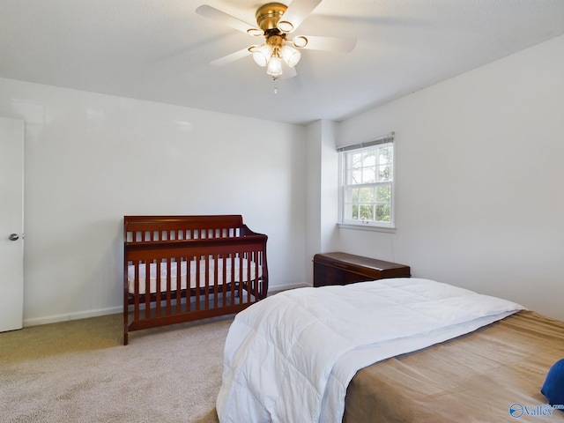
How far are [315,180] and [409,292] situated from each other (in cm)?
252

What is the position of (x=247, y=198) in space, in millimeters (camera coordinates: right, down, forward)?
(-468, -172, 3953)

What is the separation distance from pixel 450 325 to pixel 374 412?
0.62 metres

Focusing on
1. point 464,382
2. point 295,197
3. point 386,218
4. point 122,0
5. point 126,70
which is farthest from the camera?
point 295,197

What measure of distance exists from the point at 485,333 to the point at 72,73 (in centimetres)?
358

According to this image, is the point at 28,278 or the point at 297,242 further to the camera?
the point at 297,242

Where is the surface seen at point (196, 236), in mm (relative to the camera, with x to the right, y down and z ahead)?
(-1046, 306, 3582)

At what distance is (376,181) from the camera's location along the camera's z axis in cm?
357

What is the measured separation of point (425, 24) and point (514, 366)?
1.96m

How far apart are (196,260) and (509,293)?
2.61 meters

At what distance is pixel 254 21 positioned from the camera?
1.90m

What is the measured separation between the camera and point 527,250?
2168 millimetres

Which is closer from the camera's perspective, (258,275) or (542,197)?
(542,197)

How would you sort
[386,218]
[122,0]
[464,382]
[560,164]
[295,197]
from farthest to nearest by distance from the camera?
[295,197]
[386,218]
[560,164]
[122,0]
[464,382]

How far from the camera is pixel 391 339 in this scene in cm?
114

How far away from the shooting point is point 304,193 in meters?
4.34

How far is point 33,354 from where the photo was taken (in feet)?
7.57

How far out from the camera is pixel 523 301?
217 centimetres

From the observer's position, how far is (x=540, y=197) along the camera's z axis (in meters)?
2.10

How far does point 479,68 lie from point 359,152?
1.60m

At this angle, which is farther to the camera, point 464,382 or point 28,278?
point 28,278

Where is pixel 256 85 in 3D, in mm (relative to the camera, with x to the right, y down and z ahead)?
(-245, -1236, 2875)

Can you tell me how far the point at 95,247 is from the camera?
3.15 m
